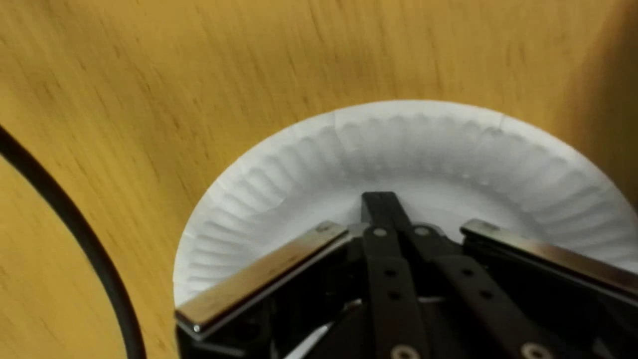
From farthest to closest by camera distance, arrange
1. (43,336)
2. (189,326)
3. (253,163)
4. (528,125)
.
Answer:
(43,336) → (253,163) → (528,125) → (189,326)

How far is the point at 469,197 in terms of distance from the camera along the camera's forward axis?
16.3cm

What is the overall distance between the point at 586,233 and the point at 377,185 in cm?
8.8

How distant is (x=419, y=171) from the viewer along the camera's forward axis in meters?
0.161

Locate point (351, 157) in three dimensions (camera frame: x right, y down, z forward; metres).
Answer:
(0.015, -0.010, 0.161)

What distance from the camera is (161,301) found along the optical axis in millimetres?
219

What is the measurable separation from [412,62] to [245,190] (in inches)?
3.56

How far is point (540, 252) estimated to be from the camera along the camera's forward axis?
4.24 inches

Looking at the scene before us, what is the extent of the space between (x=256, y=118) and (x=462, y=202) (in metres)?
0.100

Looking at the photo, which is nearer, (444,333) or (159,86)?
(444,333)

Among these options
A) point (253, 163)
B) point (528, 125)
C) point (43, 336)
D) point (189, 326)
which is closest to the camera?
point (189, 326)

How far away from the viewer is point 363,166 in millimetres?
163

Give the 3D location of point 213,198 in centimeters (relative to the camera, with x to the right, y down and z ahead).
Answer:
(-4.9, 0.9, 17.1)

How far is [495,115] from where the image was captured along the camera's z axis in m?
0.140

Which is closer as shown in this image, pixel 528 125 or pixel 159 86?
pixel 528 125

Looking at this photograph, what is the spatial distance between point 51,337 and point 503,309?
0.285 m

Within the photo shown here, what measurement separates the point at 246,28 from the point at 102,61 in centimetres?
6.7

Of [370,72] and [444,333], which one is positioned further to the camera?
[370,72]

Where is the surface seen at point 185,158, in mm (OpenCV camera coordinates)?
(-64, -10, 176)

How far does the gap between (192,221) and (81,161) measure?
0.065 metres

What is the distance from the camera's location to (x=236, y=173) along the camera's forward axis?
0.540 ft

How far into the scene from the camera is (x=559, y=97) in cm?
14.5

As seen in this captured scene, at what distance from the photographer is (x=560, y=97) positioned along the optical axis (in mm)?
145
